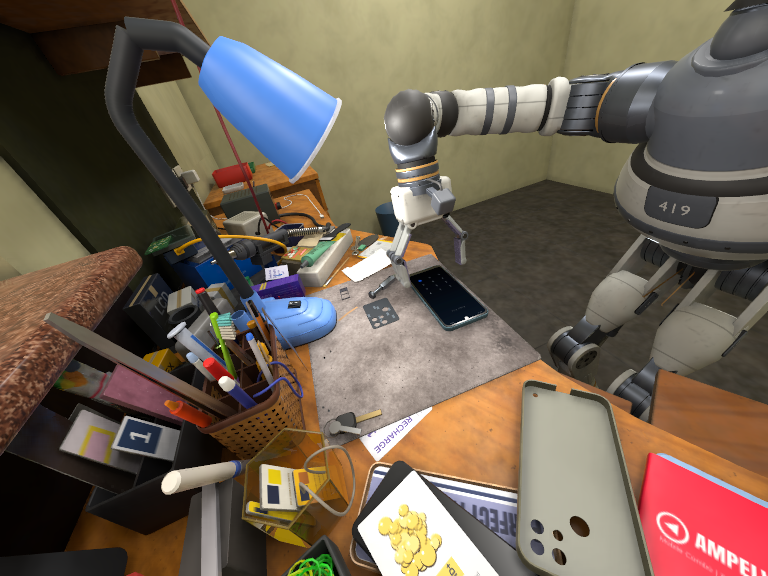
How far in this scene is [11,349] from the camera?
0.671 ft

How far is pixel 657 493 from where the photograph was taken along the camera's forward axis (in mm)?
223

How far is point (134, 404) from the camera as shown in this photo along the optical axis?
0.28 meters

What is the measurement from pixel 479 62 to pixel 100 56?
2329 millimetres

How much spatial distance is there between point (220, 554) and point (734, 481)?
0.41 meters

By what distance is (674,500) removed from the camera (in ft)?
0.71

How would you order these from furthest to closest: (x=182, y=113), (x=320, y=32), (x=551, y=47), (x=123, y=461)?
(x=551, y=47) > (x=320, y=32) > (x=182, y=113) > (x=123, y=461)

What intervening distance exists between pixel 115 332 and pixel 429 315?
1.657 feet

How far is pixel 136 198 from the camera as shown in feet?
2.16

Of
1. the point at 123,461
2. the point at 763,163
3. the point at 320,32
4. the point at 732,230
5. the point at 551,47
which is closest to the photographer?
the point at 123,461

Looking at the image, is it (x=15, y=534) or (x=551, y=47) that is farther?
(x=551, y=47)

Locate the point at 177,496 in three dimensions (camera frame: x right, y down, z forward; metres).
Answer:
(-0.194, 0.196, 0.260)

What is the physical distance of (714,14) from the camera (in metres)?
1.53

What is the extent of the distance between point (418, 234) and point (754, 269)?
194.4cm

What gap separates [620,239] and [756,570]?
213.5 cm

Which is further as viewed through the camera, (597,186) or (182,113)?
(597,186)

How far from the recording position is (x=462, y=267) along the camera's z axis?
6.133 feet

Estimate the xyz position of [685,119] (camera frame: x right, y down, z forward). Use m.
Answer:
(0.420, -0.235, 0.386)

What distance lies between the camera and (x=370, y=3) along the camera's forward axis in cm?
167.4

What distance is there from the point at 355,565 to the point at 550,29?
3.21m

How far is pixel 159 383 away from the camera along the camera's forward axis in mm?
194

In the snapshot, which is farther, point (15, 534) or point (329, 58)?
point (329, 58)

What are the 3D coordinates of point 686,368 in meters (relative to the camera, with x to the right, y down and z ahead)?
(0.632, 0.168, 0.578)
